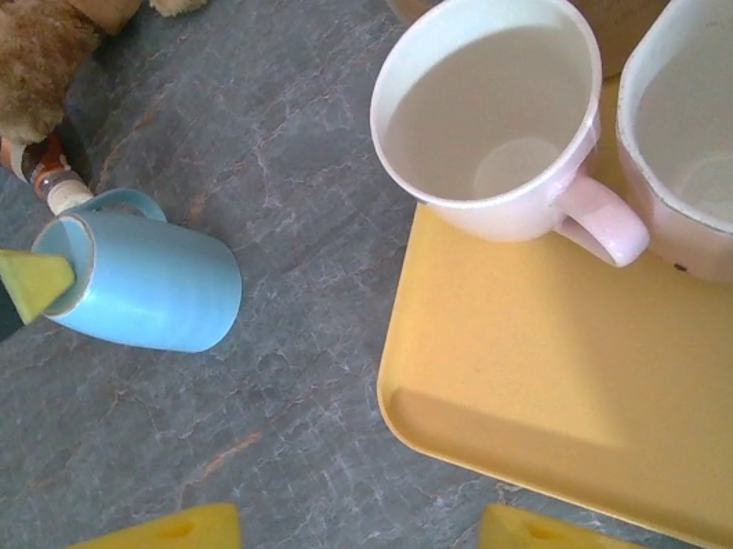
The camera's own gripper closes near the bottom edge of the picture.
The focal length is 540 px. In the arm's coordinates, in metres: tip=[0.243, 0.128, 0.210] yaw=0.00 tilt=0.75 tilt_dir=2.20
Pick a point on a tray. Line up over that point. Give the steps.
Tray: at (533, 386)
Spot straight below the gripper: (552, 442)
Offset right in the picture ≈ -0.007 m
Offset up in the picture ≈ 0.027 m
Picture right, in the arm's axes = (cos(yaw), sin(yaw)) = (cos(0.00), sin(0.00)) = (1.000, 0.000)
Picture up, in the arm's axes = (-sin(yaw), cos(yaw)) = (0.000, 1.000)
Move = offset right * picture right + offset up * picture up = -0.007 * (1.000, 0.000) + 0.027 * (0.000, 1.000) = (-0.007, 0.027) m
New position = tip + move = (0.243, 0.128) + (-0.007, 0.027) = (0.236, 0.155) m
Distance to move = sqrt((-0.007)^2 + 0.027^2) = 0.028 m
Lined up before moving (within 0.02 m)? 0.028 >= 0.02, so no
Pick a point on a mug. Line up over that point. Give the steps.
Mug: at (147, 284)
Spot straight below the gripper: (552, 442)
Offset right in the picture ≈ -0.202 m
Offset up in the picture ≈ 0.086 m
Picture right, in the arm's axes = (cos(yaw), sin(yaw)) = (cos(0.00), sin(0.00)) = (1.000, 0.000)
Picture up, in the arm's axes = (-sin(yaw), cos(yaw)) = (0.000, 1.000)
Move = offset right * picture right + offset up * picture up = -0.202 * (1.000, 0.000) + 0.086 * (0.000, 1.000) = (-0.202, 0.086) m
New position = tip + move = (0.243, 0.128) + (-0.202, 0.086) = (0.041, 0.214) m
Distance to move = sqrt((-0.202)^2 + 0.086^2) = 0.220 m
Lined up before moving (within 0.02 m)? 0.220 >= 0.02, so no
